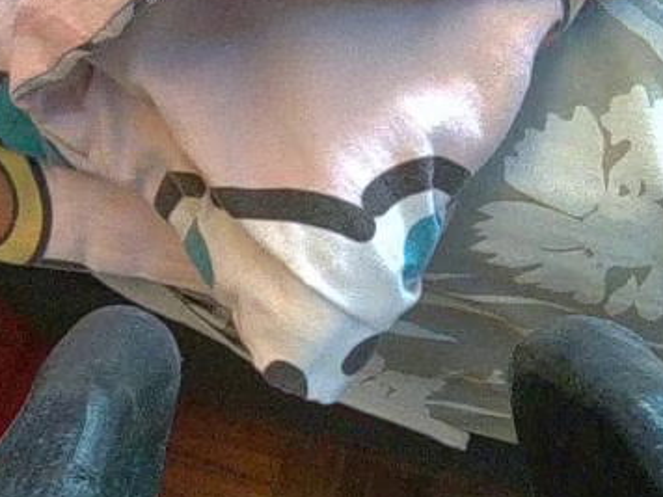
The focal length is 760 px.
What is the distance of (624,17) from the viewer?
0.877 ft

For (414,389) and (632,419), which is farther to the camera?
(414,389)

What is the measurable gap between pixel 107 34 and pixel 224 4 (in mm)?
37

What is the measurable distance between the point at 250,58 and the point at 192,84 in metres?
0.020

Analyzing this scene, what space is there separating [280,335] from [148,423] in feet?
0.565

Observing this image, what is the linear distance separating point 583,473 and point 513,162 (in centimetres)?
20.4

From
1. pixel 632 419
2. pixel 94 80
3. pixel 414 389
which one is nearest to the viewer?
pixel 632 419

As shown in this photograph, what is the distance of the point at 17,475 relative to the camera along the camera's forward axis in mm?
60

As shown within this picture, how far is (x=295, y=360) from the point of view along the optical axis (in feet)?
0.825

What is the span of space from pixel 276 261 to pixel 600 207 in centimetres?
11.8

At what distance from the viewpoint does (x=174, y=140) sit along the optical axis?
10.19 inches

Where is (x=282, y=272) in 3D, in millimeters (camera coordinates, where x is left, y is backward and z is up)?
(17, -245, -8)

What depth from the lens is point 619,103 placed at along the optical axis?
26.7cm

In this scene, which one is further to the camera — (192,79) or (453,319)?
(453,319)

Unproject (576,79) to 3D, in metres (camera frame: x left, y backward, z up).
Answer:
(-0.084, -0.268, 0.058)

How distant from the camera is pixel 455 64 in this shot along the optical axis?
23.9 cm

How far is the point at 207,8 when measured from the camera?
234mm

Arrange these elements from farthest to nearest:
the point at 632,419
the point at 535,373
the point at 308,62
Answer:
the point at 308,62, the point at 535,373, the point at 632,419

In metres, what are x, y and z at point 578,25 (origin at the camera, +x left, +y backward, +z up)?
(-0.084, -0.267, 0.076)

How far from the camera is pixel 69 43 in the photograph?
23.9 cm

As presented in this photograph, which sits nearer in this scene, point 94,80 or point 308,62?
point 308,62

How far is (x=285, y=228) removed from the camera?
0.786 feet

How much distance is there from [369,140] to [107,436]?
181 millimetres
